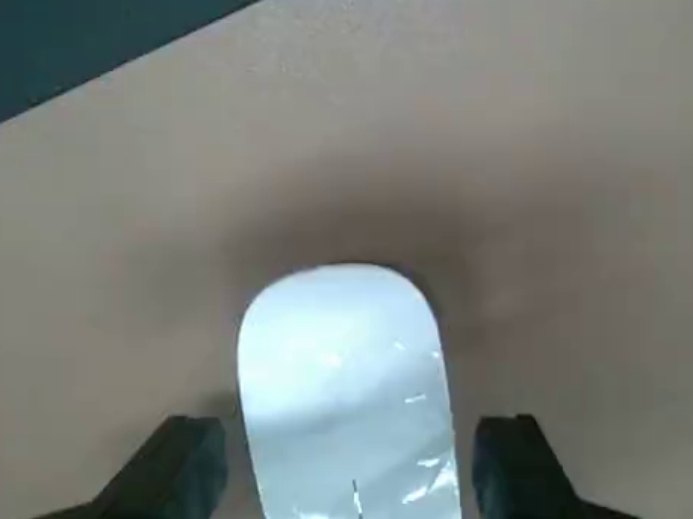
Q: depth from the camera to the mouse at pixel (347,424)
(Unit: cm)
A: 16 cm.
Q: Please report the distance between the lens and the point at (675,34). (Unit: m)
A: 0.15 m.
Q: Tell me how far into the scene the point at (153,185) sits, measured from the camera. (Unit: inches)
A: 7 in.
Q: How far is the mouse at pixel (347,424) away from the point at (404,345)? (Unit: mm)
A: 27 mm.
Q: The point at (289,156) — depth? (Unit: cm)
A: 17 cm.
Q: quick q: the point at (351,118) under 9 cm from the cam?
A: No.
